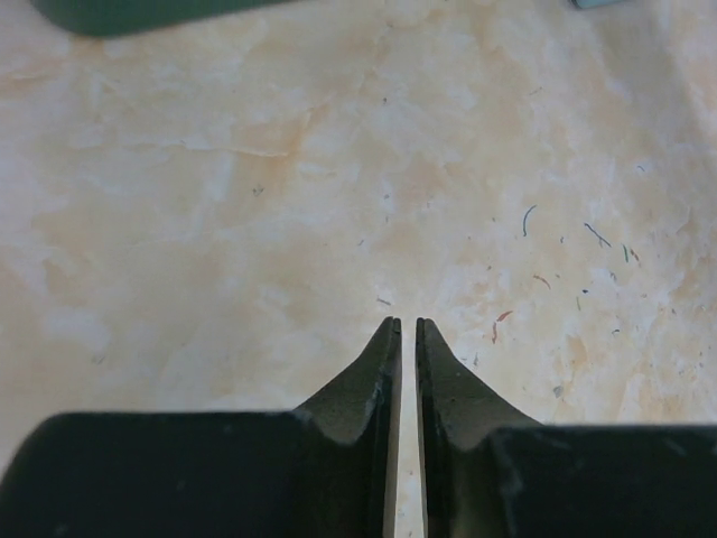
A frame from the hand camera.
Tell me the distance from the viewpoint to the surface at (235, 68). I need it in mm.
~246 mm.
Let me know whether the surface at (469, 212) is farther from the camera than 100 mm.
Yes.
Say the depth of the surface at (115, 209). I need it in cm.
~22.3 cm.
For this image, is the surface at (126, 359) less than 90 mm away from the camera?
No.
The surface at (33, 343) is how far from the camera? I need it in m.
~0.208 m.
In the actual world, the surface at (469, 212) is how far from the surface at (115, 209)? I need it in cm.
~17.7 cm.
